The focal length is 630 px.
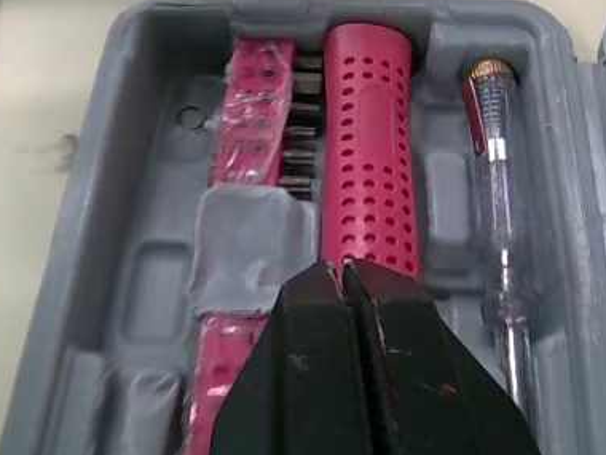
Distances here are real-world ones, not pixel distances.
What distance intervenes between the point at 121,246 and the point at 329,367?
102mm

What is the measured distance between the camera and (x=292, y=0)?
0.169 metres

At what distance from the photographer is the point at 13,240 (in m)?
0.167

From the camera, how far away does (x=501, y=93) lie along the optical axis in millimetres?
160

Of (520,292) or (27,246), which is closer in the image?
(520,292)

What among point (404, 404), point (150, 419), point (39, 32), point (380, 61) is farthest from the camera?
point (39, 32)

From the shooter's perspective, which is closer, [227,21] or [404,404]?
[404,404]

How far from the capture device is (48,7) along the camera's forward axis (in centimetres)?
20.4

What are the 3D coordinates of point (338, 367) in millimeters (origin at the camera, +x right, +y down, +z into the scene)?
(4, 15, 65)

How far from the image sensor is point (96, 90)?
16.2 cm

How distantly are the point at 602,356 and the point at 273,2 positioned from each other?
0.387 feet

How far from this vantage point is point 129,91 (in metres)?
0.165

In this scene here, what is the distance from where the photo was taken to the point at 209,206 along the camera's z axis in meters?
0.146

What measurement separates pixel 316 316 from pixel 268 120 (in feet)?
0.304

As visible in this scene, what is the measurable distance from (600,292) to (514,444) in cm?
8.2

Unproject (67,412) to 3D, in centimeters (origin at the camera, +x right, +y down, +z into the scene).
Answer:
(-5.0, 3.9, 13.2)

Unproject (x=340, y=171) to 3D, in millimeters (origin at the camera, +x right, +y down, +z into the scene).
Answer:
(9, -13, 148)

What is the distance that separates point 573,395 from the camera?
4.88 inches

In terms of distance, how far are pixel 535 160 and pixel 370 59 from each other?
48 mm

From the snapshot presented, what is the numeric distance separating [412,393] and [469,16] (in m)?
0.128

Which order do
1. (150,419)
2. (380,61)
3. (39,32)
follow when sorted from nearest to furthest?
(150,419) → (380,61) → (39,32)

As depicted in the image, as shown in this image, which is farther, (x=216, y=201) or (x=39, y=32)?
(x=39, y=32)

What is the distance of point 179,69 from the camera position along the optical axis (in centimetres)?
17.9
